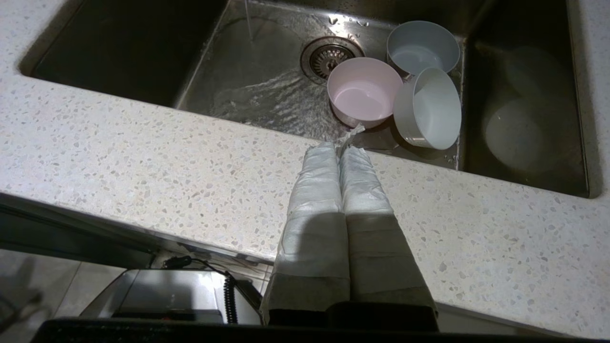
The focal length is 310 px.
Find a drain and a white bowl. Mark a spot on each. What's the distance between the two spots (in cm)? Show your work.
Drain: at (329, 50), depth: about 55.6 cm
White bowl: at (365, 82), depth: about 50.6 cm
Offset in the image plane: about 9.1 cm
Depth offset = 55.6 - 50.6 = 5.0 cm
Straight-line distance = sqrt(offset in the image plane^2 + depth offset^2) = sqrt(9.1^2 + 5.0^2) = 10.4 cm
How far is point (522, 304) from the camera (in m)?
0.191
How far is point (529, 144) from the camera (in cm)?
32.8
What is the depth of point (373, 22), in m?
0.570
